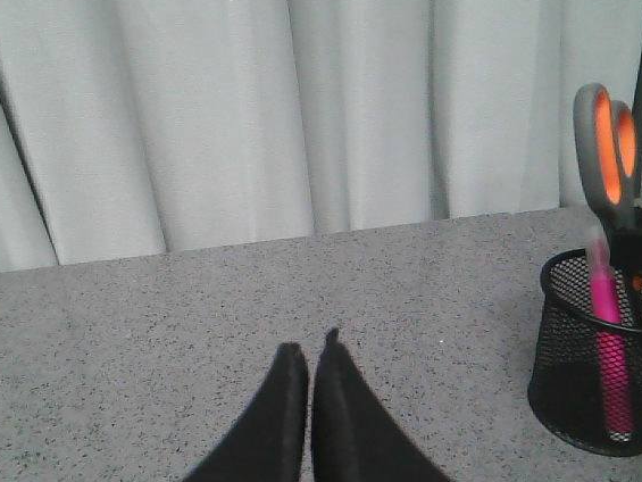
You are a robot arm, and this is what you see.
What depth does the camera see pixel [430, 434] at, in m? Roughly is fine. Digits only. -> 0.37
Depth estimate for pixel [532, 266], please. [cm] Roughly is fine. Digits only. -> 54
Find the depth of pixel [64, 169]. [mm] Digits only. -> 523
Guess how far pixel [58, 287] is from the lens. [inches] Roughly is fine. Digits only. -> 21
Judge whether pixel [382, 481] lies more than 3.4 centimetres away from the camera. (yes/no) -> yes
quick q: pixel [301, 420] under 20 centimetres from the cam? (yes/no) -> yes
